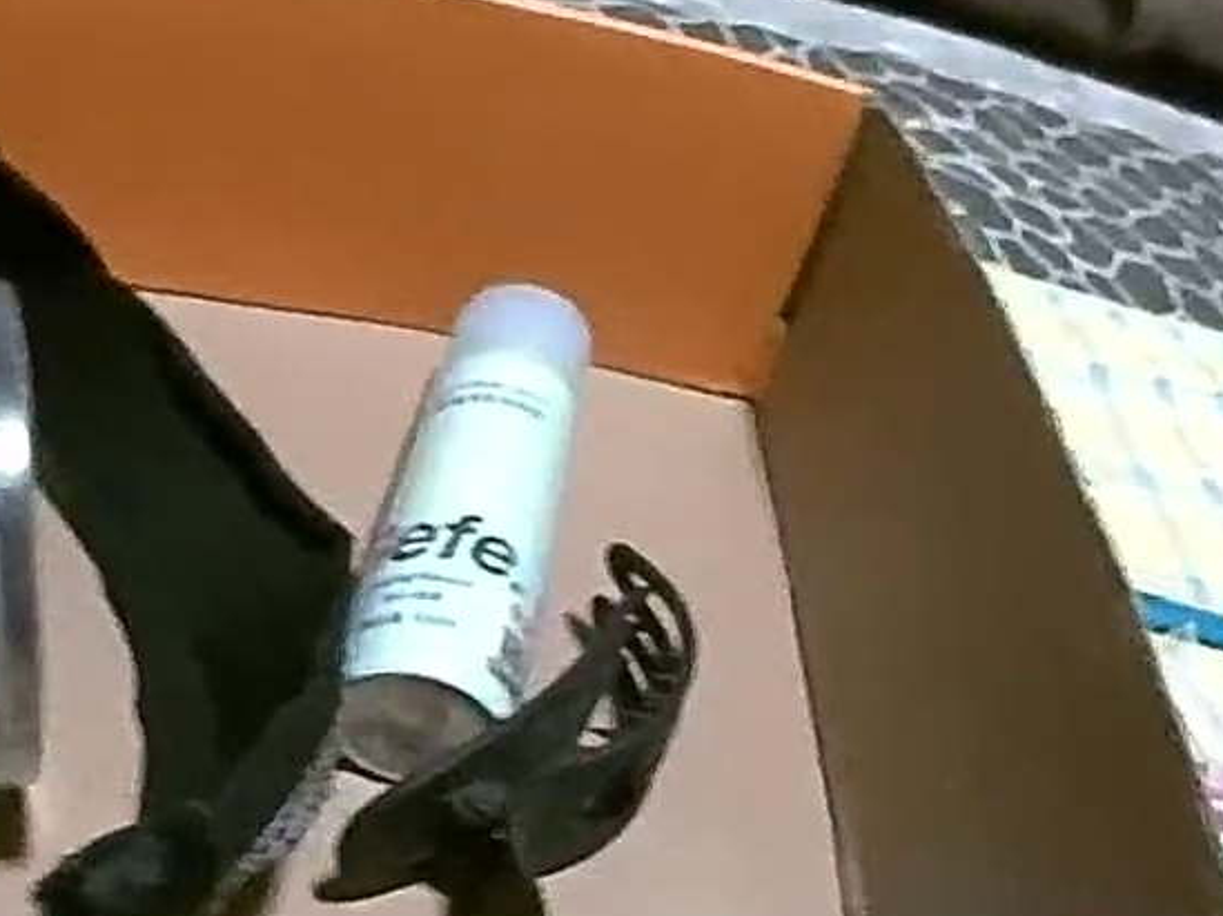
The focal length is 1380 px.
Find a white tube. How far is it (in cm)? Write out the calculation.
Position in the image: (460, 553)
Endpoints: (381, 518), (550, 549)
Size in pixels = sqrt((550 - 381)^2 + (549 - 518)^2) = 172 px
Actual size ≈ 3.3 cm
Distance from the camera = focal length * actual size / size in pixels = 1380 * 3.3 / 172 = 26.5 cm
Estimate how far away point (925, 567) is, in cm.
26.3
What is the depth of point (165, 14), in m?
0.28
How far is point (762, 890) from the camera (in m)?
0.26
